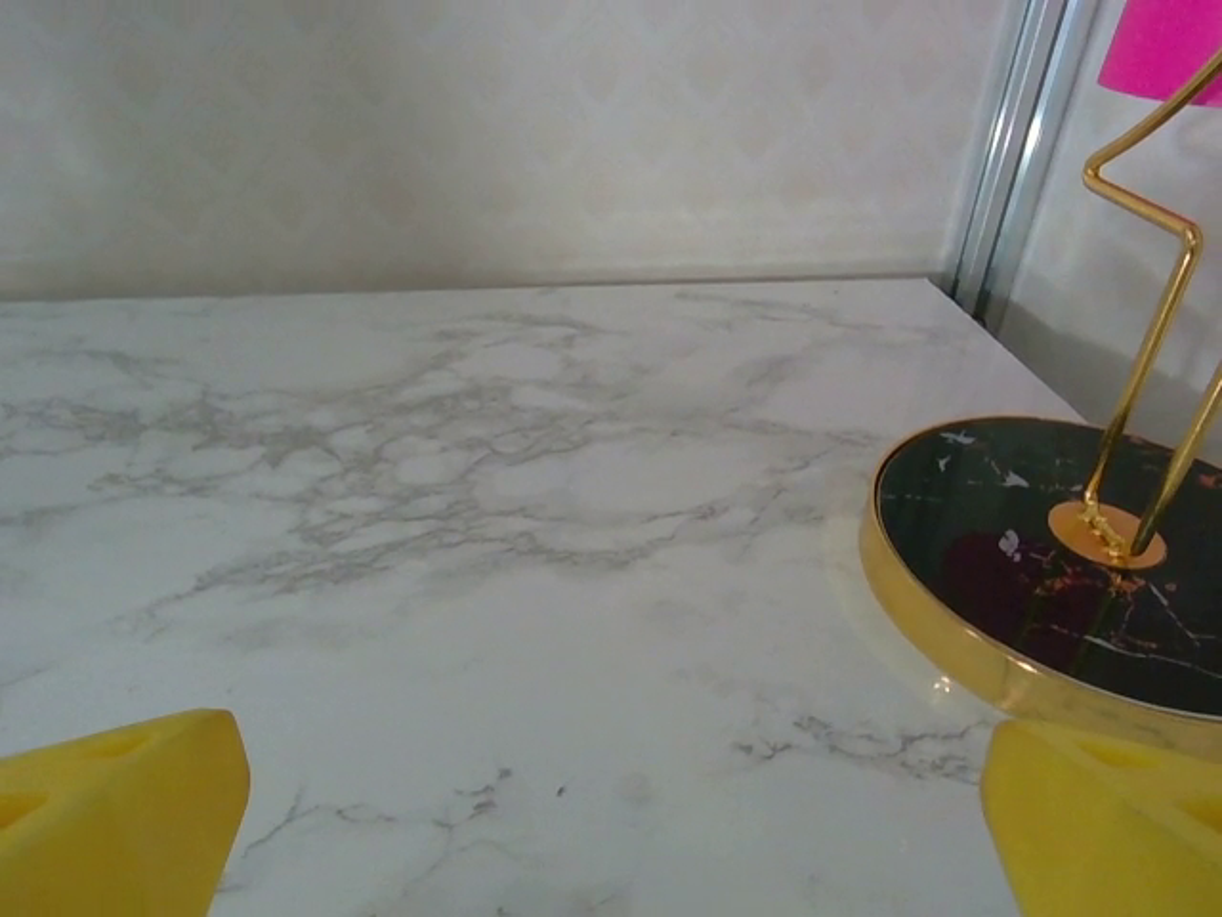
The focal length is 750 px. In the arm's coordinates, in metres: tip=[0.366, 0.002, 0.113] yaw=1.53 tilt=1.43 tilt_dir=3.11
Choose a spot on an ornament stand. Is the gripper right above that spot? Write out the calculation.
Ornament stand: pixel (1041, 574)
Where the gripper would land: below the image
Offset right in the image ≈ 0.135 m
Offset up in the image ≈ 0.127 m
Image right, in the arm's axes = (cos(yaw), sin(yaw)) = (cos(1.53), sin(1.53)) = (0.041, 0.999)
Image up, in the arm's axes = (-sin(yaw), cos(yaw)) = (-0.999, 0.041)
Move = offset right · image right + offset up · image up = 0.135 · (0.041, 0.999) + 0.127 · (-0.999, 0.041) = (-0.121, 0.140) m
Goal = tip + move = (0.366, 0.002) + (-0.121, 0.140) = (0.245, 0.142) m
Distance to move = √((-0.121)² + 0.140²) = 0.185 m
Lined up (within 0.02 m)? 0.185 ≥ 0.02, so no
